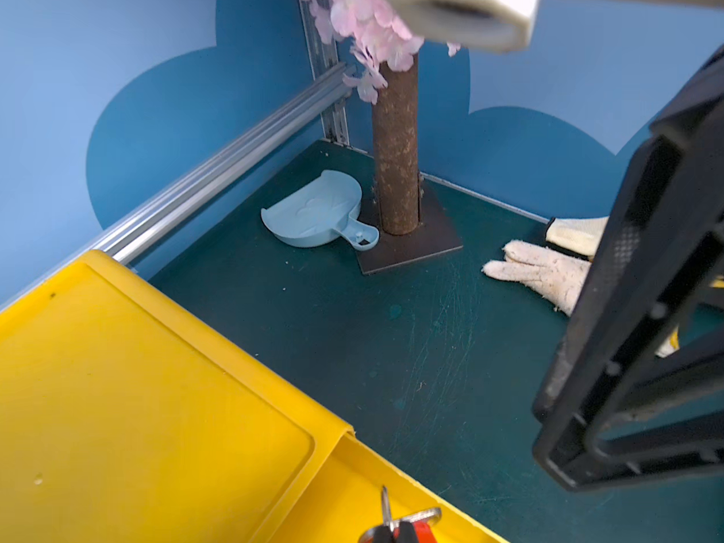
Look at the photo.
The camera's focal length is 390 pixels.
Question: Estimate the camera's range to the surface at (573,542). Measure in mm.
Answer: 299

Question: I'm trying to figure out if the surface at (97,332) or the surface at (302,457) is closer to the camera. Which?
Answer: surface at (302,457)

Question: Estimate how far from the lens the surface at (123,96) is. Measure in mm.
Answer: 447

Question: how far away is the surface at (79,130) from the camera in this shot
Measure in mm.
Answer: 427

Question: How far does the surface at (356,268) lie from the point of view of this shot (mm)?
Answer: 503

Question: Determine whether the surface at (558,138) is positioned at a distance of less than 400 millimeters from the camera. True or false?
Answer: False.

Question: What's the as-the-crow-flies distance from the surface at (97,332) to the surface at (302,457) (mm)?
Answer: 131

